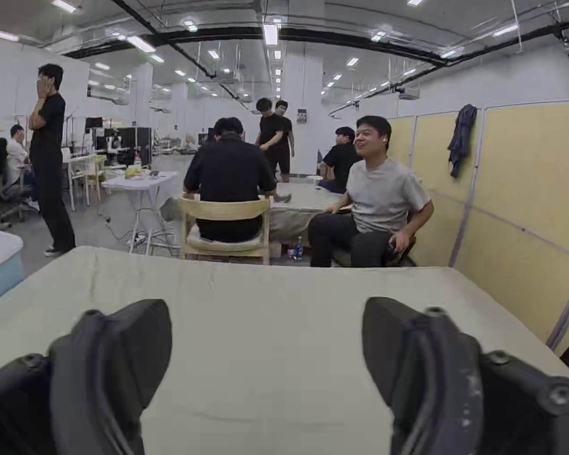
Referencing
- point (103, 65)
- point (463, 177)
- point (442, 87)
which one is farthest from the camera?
point (442, 87)

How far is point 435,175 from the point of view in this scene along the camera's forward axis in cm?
186.5

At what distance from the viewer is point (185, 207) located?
1316mm

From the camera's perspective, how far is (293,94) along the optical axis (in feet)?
19.431

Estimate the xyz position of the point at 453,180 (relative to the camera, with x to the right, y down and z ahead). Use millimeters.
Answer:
(1270, -305, 1626)

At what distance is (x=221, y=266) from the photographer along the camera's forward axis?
111.5cm

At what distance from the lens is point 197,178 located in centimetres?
144.5

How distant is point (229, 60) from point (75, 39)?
516.8cm

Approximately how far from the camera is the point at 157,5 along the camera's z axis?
4.802 meters

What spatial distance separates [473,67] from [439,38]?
156.4cm

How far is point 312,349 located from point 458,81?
8.870 meters

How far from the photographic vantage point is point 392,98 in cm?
296.3

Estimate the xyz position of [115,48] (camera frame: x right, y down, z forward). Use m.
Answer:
(-4.622, -4.705, 4.699)

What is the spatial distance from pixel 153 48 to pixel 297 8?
13.038 ft

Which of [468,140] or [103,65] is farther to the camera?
[103,65]

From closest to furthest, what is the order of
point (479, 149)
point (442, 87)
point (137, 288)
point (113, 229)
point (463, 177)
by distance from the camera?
1. point (137, 288)
2. point (479, 149)
3. point (463, 177)
4. point (113, 229)
5. point (442, 87)

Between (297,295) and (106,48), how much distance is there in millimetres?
7923

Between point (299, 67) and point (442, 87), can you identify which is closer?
point (299, 67)

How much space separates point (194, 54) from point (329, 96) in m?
4.483

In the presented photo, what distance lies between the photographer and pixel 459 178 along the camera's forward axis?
5.107 ft

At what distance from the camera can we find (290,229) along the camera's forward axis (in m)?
2.128

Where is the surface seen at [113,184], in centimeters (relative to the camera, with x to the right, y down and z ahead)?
(-125.1, -27.8, 157.0)
